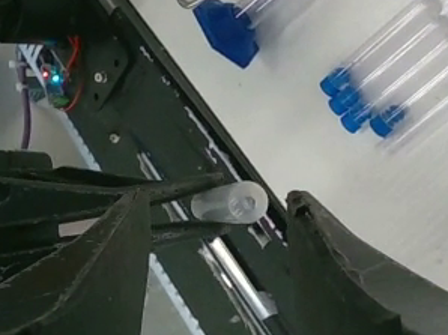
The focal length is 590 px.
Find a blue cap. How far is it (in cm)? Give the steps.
Pixel: (227, 27)
Opposite edges: (201, 3), (254, 56)
Size in the image = √((254 − 201)² + (56 − 3)²) = 75 px
Actual size ≈ 4.9 cm
Depth = focal length × actual size / size in the image = 590 × 4.9 / 75 = 38.5 cm
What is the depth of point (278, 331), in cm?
41.2
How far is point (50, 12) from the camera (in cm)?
48.8
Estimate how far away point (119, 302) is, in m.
0.10
